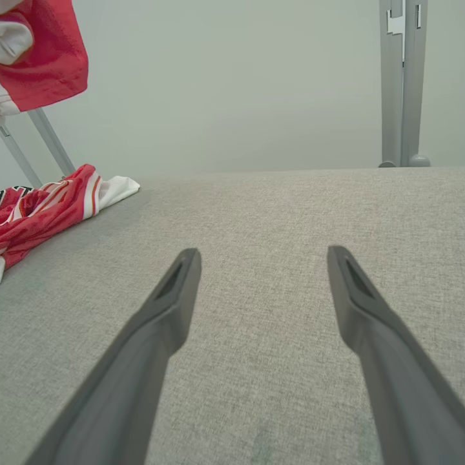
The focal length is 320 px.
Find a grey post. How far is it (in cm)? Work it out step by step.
Location: (396, 82)
Edges: (381, 83), (423, 83)
Apparent size = 423 - 381 = 42 px
Physical size ≈ 7.3 cm
Depth = focal length × physical size / apparent size = 320 × 7.3 / 42 = 55.6 cm
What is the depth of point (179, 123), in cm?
81.9
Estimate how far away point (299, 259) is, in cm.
25.2
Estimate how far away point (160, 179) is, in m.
0.508
